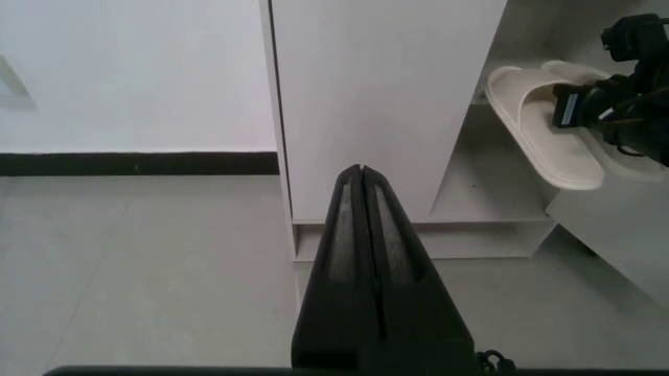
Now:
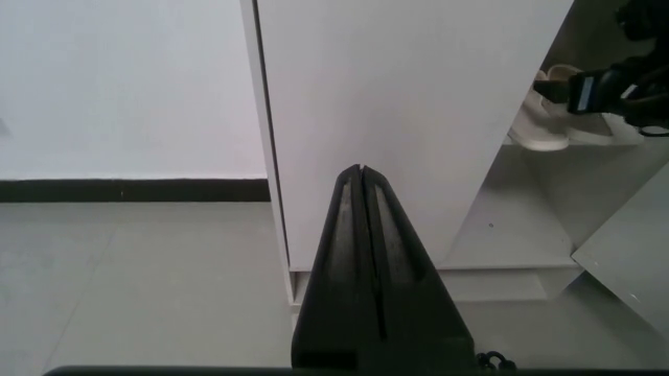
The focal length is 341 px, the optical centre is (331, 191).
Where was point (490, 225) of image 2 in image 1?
[471, 184]
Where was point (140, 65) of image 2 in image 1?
[159, 44]
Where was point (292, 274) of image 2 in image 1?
[294, 227]
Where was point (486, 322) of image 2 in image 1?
[470, 274]
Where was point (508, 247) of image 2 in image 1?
[486, 202]
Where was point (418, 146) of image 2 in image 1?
[402, 97]
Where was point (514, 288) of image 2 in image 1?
[495, 246]
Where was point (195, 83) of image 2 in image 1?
[208, 60]
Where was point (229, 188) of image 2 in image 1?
[236, 161]
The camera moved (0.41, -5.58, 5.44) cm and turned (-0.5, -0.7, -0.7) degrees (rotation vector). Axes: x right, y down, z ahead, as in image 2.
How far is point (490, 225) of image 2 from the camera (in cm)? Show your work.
Match in image 1: (471, 184)
Lens distortion: small
Corrected for the turn = (471, 184) rotated by (0.5, 0.7, 0.7) degrees = (476, 183)
Disparity in y = 183 − 225 = -42 px
Pixels from centre = 183 − 191 = -8 px
Depth = (focal length × move down − pixels from centre × move ahead) / disparity = (341 × (-5.58) − (-8) × 5.44) / (-42) = (-1902.78 − (-43.52)) / (-42) = -1859.26 / (-42) = 44.3 cm
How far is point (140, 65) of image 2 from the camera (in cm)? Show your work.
Match in image 1: (159, 44)
Lens distortion: small
Corrected for the turn = (159, 44) rotated by (0.5, 0.7, 0.7) degrees = (165, 39)
Disparity in y = 39 − 65 = -26 px
Pixels from centre = 39 − 191 = -152 px
Depth = (focal length × move down − pixels from centre × move ahead) / disparity = (341 × (-5.58) − (-152) × 5.44) / (-26) = (-1902.78 − (-826.88)) / (-26) = -1075.9 / (-26) = 41.4 cm
